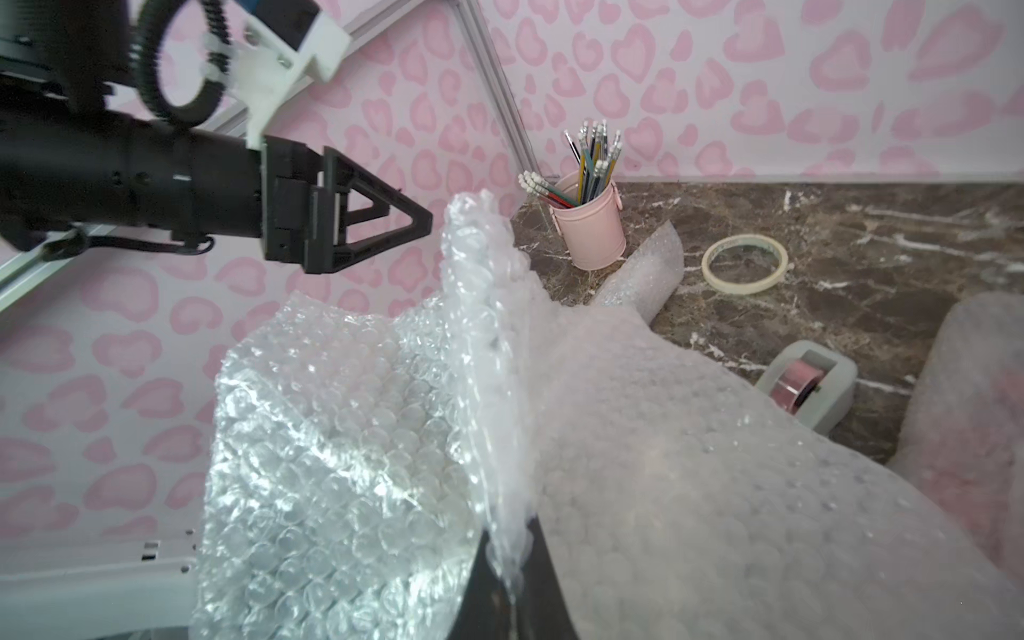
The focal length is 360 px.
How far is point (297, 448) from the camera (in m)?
0.140
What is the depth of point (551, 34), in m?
0.621
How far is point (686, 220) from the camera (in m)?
0.557
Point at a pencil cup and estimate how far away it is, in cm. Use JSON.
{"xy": [588, 225], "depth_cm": 52.0}
